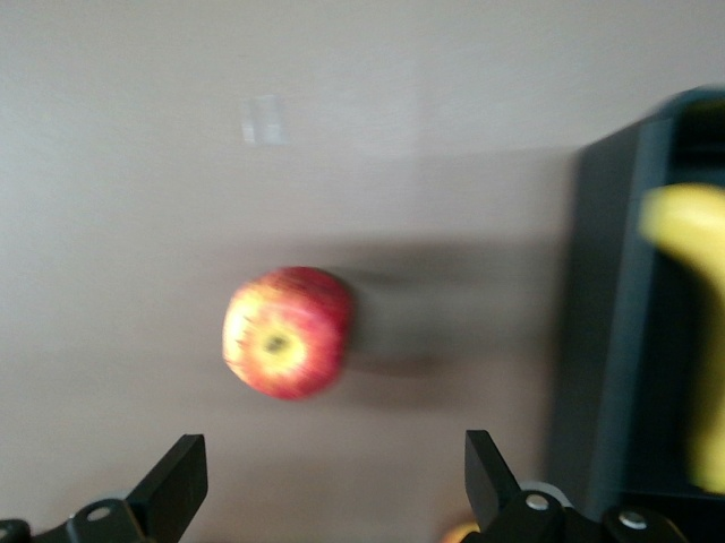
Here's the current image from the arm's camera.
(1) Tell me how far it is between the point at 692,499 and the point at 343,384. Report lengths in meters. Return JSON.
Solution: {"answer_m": 0.240}
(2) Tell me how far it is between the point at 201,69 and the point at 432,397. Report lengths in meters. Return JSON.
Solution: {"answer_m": 0.249}
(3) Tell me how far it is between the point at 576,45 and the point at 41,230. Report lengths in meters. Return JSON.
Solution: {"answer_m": 0.348}
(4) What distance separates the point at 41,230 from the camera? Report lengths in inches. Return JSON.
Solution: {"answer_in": 11.3}
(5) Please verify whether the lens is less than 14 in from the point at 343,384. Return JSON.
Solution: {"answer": true}
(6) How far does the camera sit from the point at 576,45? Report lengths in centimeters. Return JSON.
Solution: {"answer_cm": 24.0}
